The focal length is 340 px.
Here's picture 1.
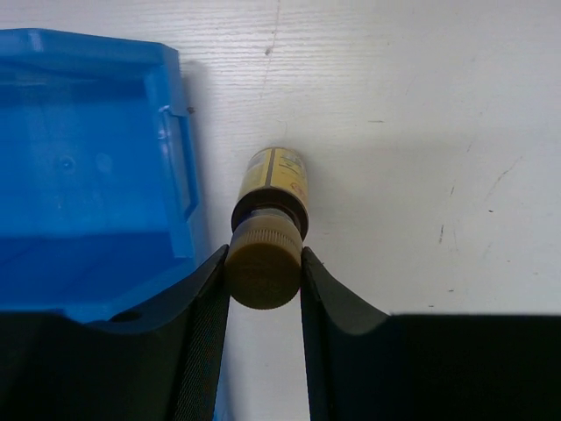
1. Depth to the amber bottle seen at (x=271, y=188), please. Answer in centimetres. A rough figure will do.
The range from the camera to the amber bottle seen at (x=271, y=188) is 16 centimetres.
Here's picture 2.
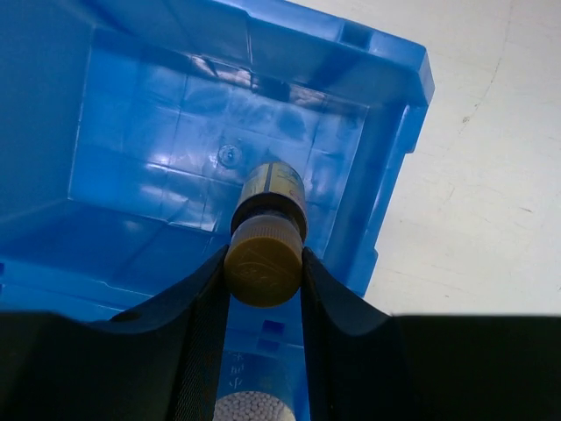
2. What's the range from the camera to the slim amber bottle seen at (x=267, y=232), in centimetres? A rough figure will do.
The camera is separated from the slim amber bottle seen at (x=267, y=232) by 12 centimetres.
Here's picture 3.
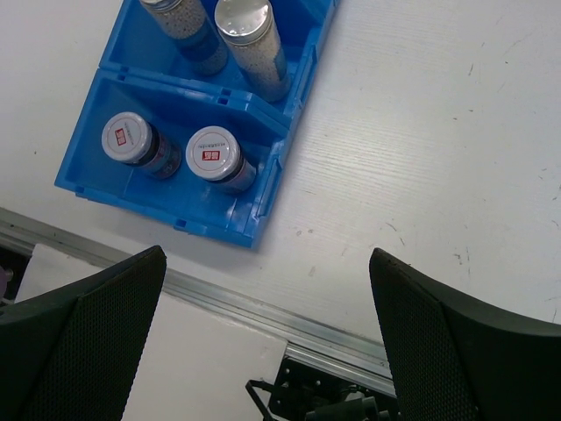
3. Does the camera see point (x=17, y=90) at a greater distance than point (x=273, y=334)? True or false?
True
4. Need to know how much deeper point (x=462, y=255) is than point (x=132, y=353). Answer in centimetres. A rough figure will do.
Taking point (x=132, y=353) as the reference, point (x=462, y=255) is farther away by 29 centimetres.
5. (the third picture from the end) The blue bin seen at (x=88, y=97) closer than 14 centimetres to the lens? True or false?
False
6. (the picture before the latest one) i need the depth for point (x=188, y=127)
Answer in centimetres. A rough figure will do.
The distance from the camera to point (x=188, y=127) is 25 centimetres.
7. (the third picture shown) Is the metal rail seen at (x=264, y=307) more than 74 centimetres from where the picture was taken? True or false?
False
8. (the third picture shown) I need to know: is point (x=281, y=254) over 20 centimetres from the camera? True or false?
True
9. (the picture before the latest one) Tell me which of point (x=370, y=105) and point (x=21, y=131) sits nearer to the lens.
Of point (x=21, y=131) and point (x=370, y=105), the one nearer the lens is point (x=21, y=131).
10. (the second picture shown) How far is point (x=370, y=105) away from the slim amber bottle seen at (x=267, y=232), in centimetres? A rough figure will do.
The Euclidean distance from point (x=370, y=105) to the slim amber bottle seen at (x=267, y=232) measures 17 centimetres.
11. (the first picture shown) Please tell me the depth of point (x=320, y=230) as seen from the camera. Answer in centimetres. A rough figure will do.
The scene depth at point (x=320, y=230) is 29 centimetres.
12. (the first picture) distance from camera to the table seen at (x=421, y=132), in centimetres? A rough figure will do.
The camera sees the table seen at (x=421, y=132) at a depth of 27 centimetres.
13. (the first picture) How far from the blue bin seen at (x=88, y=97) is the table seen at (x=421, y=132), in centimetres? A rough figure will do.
Between the table seen at (x=421, y=132) and the blue bin seen at (x=88, y=97), the distance is 26 centimetres.
